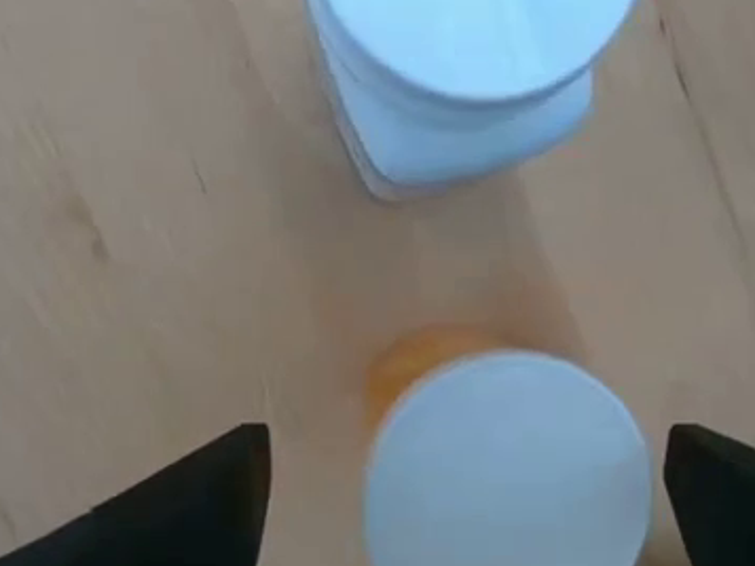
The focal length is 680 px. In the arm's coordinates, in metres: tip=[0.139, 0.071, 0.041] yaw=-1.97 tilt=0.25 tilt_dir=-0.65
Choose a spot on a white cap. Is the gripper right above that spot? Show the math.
White cap: at (506, 493)
Spot straight below the gripper: (484, 446)
Offset right in the image: about 0.001 m
Offset up in the image: about -0.003 m
Image right, in the arm's axes = (cos(yaw), sin(yaw)) = (cos(-1.97), sin(-1.97)) = (-0.389, -0.921)
Image up, in the arm's axes = (-sin(yaw), cos(yaw)) = (0.921, -0.389)
Move = offset right * image right + offset up * image up = 0.001 * (-0.389, -0.921) + (-0.003) * (0.921, -0.389) = (-0.003, 0.000) m
New position = tip + move = (0.139, 0.071) + (-0.003, 0.000) = (0.136, 0.071) m
Distance to move = sqrt((-0.003)^2 + 0.000^2) = 0.003 m
Lined up (within 0.02 m)? 0.003 < 0.02, so yes
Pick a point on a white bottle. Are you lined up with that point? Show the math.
White bottle: at (476, 62)
Spot straight below the gripper: (484, 446)
Offset right in the image: about -0.007 m
Offset up in the image: about 0.052 m
Image right, in the arm's axes = (cos(yaw), sin(yaw)) = (cos(-1.97), sin(-1.97)) = (-0.389, -0.921)
Image up, in the arm's axes = (-sin(yaw), cos(yaw)) = (0.921, -0.389)
Move = offset right * image right + offset up * image up = -0.007 * (-0.389, -0.921) + 0.052 * (0.921, -0.389) = (0.051, -0.014) m
New position = tip + move = (0.139, 0.071) + (0.051, -0.014) = (0.190, 0.057) m
Distance to move = sqrt(0.051^2 + (-0.014)^2) = 0.053 m
Lined up (within 0.02 m)? 0.053 >= 0.02, so no
